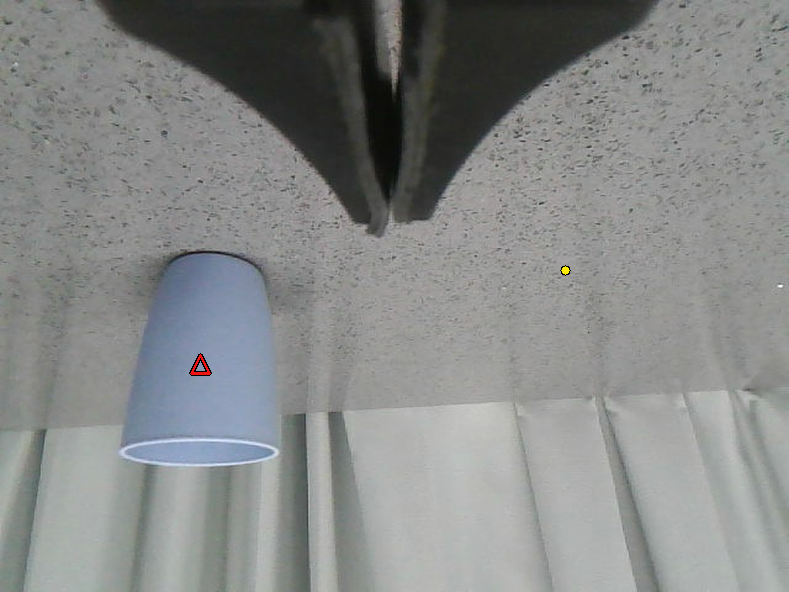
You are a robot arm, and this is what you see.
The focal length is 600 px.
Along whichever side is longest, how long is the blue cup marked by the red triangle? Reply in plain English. close to 12.1 centimeters
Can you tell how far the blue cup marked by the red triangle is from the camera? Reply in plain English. The blue cup marked by the red triangle sits about 29.5 centimeters away.
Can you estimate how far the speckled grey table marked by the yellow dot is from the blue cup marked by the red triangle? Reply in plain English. Looks like 22.0 centimeters.
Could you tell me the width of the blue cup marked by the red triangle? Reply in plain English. I'd say 6.9 centimeters.
